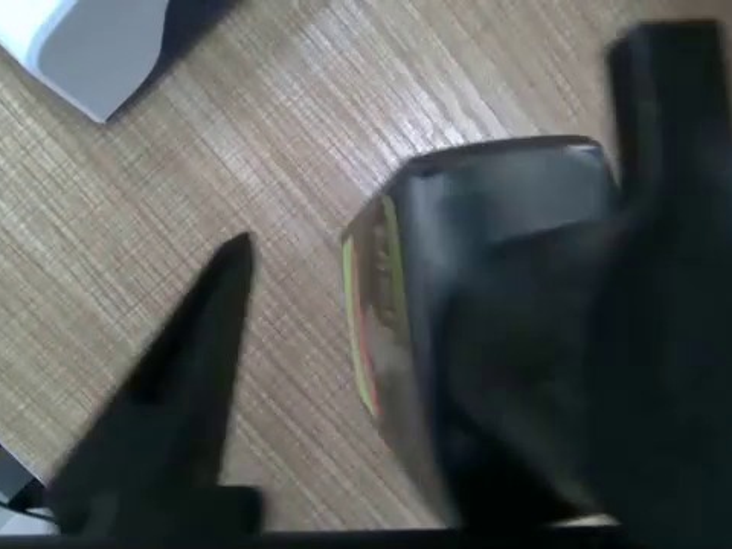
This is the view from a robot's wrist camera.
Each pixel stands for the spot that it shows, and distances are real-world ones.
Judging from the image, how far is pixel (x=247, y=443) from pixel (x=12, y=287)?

94 mm

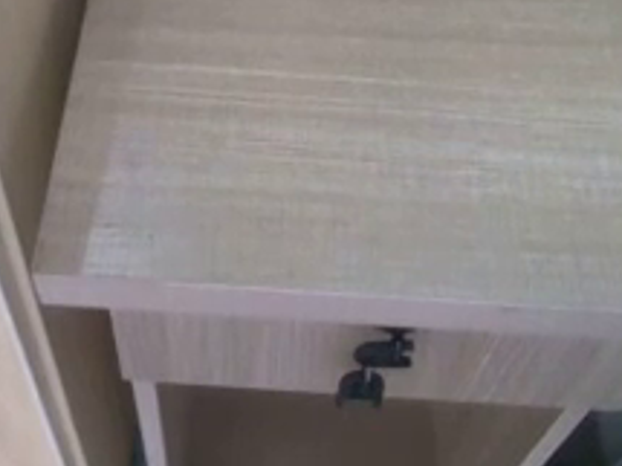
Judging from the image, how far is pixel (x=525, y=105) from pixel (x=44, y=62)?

256 mm

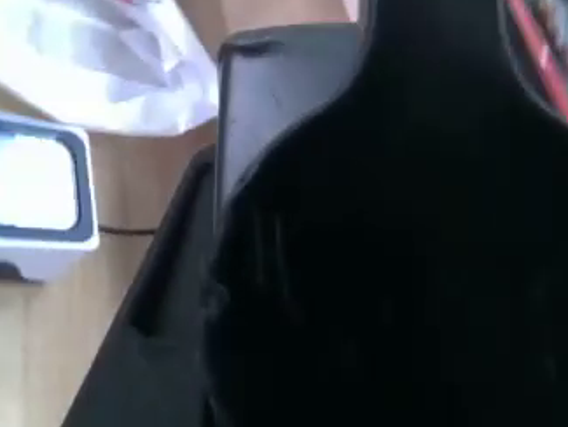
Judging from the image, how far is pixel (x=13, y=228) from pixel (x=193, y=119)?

223 mm

